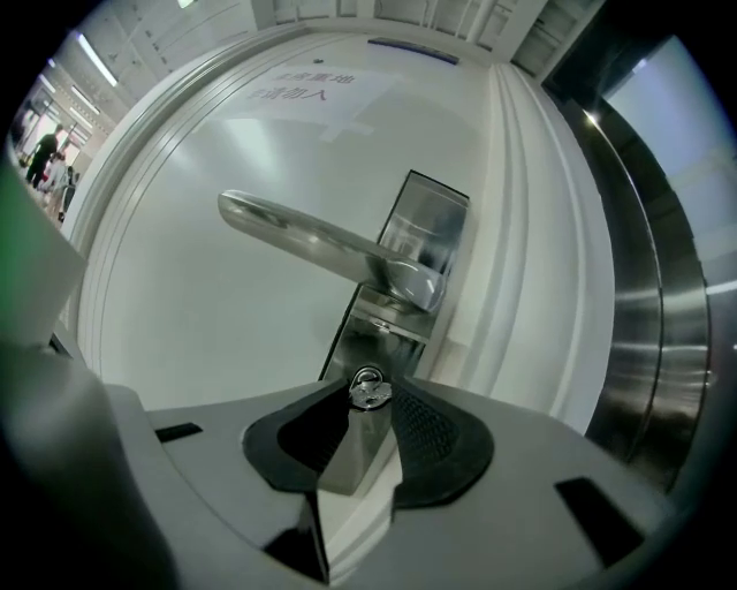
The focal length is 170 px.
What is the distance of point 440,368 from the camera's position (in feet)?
0.427

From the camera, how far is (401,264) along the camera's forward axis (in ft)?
0.250

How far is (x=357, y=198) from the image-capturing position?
0.153m

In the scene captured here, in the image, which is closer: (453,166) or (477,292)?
(477,292)

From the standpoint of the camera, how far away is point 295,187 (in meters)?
0.151

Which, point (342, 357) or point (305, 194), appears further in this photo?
point (305, 194)

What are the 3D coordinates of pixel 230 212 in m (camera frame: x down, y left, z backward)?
(-0.046, 0.078, -0.075)

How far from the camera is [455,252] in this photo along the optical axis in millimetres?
145

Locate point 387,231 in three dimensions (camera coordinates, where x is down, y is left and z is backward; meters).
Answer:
(-0.056, -0.014, -0.145)

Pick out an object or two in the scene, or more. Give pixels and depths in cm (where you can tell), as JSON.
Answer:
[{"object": "curved polished lever handle", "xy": [305, 240], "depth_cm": 7.9}, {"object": "small round-headed silver metal key", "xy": [366, 390]}, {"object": "brushed steel lock plate", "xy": [386, 335], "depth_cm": 12.8}]

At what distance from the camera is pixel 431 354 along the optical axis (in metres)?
0.138

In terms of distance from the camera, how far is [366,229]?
0.493 ft

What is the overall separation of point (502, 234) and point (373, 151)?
160 mm

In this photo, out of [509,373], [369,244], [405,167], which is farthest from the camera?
[405,167]

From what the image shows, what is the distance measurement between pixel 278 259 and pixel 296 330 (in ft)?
0.212

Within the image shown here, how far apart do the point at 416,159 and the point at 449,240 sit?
106 mm

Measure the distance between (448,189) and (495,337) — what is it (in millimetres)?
149

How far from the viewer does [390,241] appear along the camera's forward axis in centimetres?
14.3
